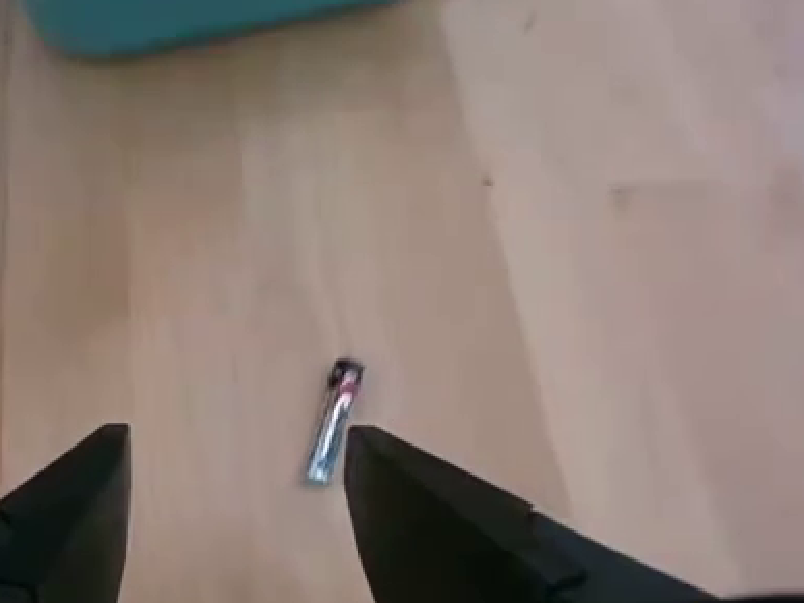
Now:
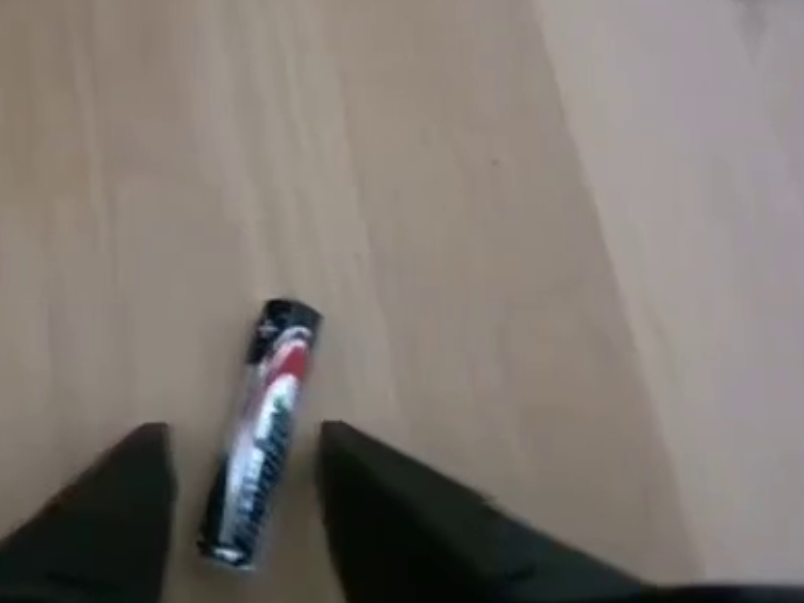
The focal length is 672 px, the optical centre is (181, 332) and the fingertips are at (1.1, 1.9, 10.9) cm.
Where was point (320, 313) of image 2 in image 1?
[364, 366]
